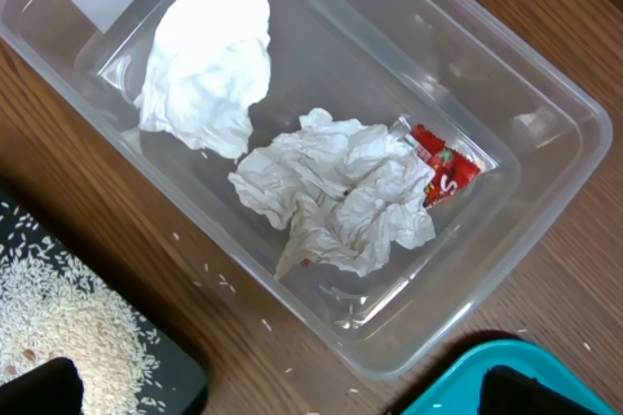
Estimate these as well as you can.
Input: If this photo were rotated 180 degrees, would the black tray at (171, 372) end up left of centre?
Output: no
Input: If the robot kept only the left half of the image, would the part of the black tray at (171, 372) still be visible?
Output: yes
